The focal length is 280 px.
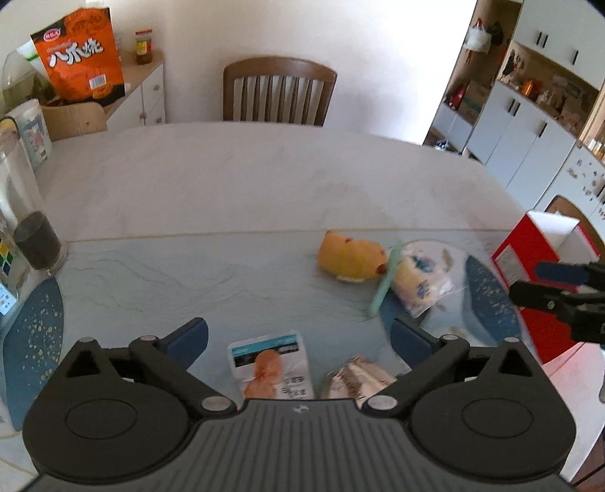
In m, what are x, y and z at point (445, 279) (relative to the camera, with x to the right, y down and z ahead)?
(0.166, 0.032, 0.293)

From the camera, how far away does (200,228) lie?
0.337 meters

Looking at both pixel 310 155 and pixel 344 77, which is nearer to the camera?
pixel 310 155

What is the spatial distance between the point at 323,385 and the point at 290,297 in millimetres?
99

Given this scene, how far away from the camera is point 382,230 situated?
0.391 m

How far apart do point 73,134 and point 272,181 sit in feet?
1.579

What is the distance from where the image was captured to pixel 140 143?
440mm

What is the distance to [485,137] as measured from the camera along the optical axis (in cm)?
207.7

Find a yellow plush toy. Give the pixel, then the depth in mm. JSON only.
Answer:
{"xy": [350, 261], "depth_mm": 291}

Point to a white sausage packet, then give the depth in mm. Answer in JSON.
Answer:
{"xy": [270, 365], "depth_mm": 228}

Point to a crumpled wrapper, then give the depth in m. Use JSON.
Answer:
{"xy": [357, 379], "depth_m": 0.210}

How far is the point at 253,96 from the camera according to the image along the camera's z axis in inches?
39.04

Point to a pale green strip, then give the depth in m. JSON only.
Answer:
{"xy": [384, 282], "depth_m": 0.300}

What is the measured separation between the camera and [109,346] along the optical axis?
220 millimetres

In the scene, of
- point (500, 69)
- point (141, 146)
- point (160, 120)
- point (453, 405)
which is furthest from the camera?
point (500, 69)

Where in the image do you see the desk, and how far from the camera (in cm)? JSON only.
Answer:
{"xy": [265, 182], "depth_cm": 41.5}

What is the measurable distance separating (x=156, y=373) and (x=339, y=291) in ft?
0.842

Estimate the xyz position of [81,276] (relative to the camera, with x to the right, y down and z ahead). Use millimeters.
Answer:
(-255, 29, 258)

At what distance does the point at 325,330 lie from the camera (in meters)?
0.278

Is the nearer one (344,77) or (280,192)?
(280,192)

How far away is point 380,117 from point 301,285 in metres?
1.209

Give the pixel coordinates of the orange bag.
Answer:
[81, 57]

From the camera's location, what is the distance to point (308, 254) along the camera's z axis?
0.338m
